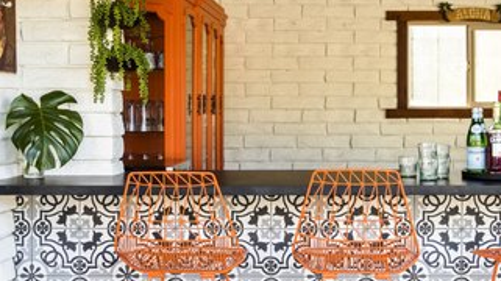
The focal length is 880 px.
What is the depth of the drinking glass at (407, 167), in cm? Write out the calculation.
Edge pixels: (407, 156), (407, 178)
True span ≈ 9.5 cm
Apparent span = 178 − 156 = 22 px
Distance = focal length × true span / apparent span = 880 × 9.5 / 22 = 380.0 cm
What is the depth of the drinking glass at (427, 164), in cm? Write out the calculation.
Edge pixels: (427, 142), (427, 182)
True span ≈ 16.9 cm
Apparent span = 182 − 142 = 40 px
Distance = focal length × true span / apparent span = 880 × 16.9 / 40 = 371.8 cm
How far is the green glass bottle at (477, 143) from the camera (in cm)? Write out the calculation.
Edge pixels: (476, 107), (476, 172)
True span ≈ 28.7 cm
Apparent span = 172 − 107 = 65 px
Distance = focal length × true span / apparent span = 880 × 28.7 / 65 = 388.6 cm
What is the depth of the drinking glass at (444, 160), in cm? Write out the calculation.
Edge pixels: (443, 144), (444, 180)
True span ≈ 15.3 cm
Apparent span = √((444 − 443)² + (180 − 144)²) = 36 px
Distance = focal length × true span / apparent span = 880 × 15.3 / 36 = 374.0 cm
